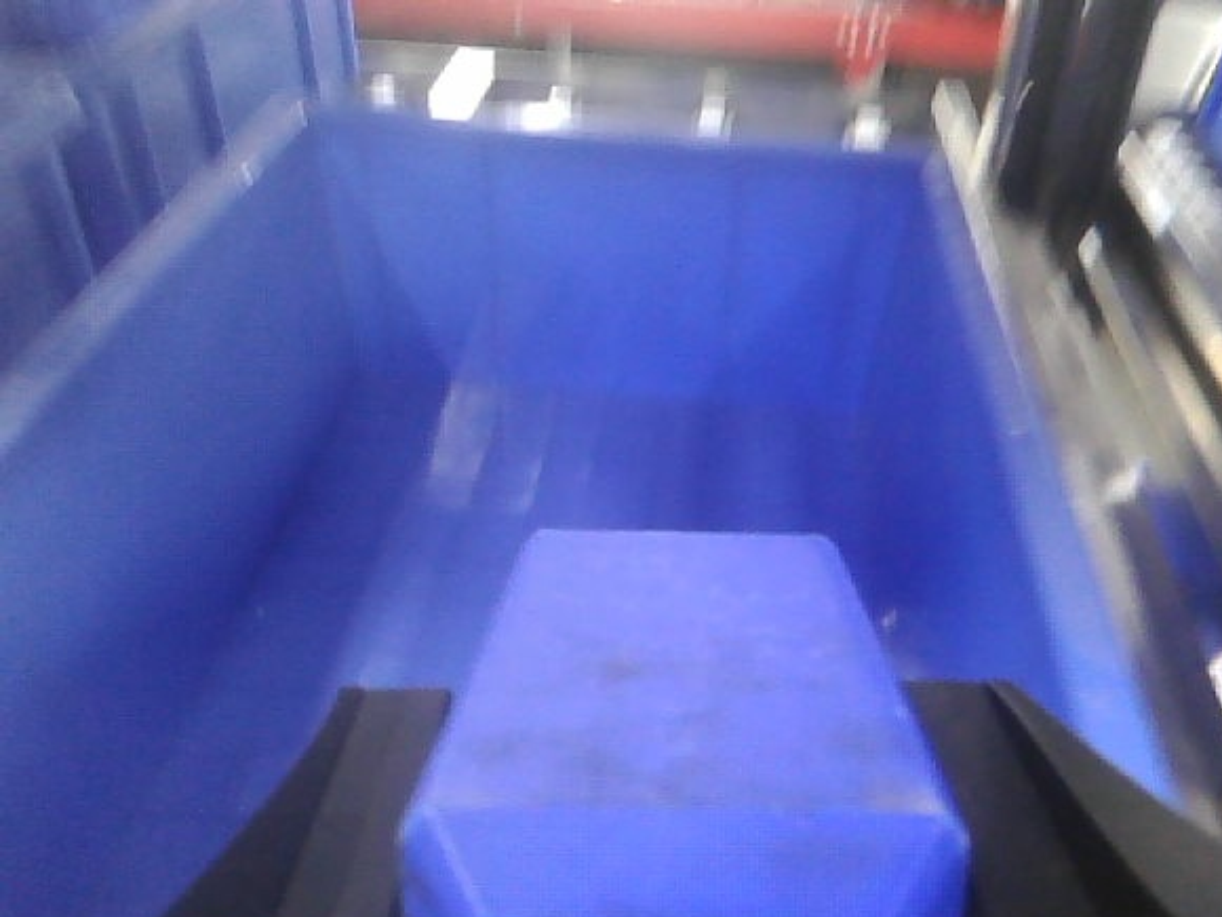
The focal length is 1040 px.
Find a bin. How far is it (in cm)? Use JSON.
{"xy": [405, 346], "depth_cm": 63.2}
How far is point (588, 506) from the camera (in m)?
0.565
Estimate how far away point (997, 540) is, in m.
0.363
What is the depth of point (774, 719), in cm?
8.6
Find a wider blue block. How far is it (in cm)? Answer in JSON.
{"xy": [681, 802], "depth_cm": 7.5}
